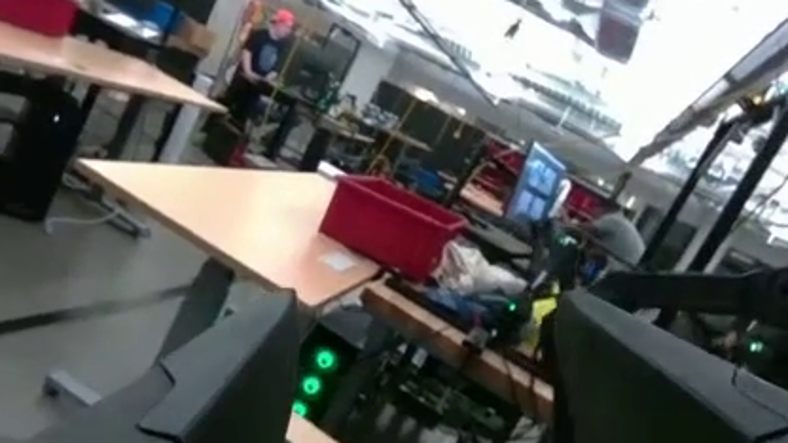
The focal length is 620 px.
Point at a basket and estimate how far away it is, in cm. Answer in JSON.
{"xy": [381, 220], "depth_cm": 209.6}
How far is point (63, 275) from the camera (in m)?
2.77
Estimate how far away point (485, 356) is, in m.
1.71
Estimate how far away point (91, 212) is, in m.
3.56
